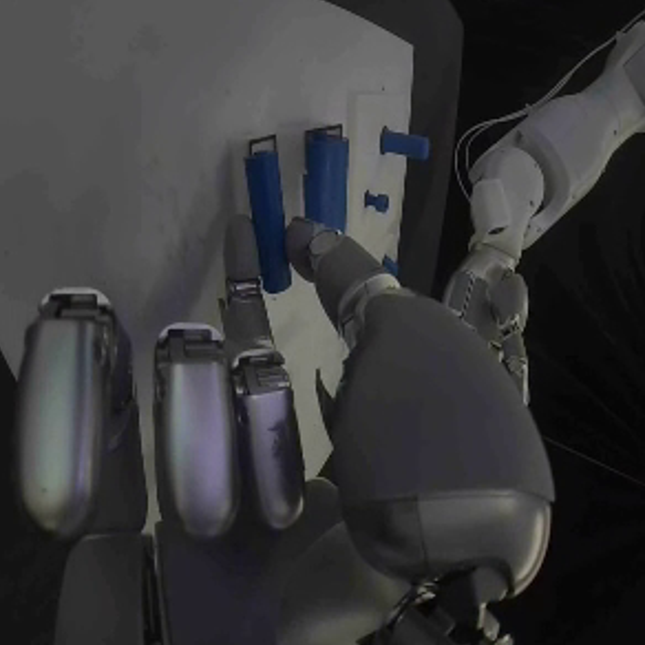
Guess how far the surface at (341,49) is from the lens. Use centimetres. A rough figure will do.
About 17 cm
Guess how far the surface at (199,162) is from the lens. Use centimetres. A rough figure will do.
About 12 cm
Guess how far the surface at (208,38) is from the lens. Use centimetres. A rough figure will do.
About 10 cm
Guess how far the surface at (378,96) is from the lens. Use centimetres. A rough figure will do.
About 23 cm
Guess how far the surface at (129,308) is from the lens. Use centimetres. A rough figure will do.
About 11 cm
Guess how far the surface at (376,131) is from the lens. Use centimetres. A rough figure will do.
About 24 cm
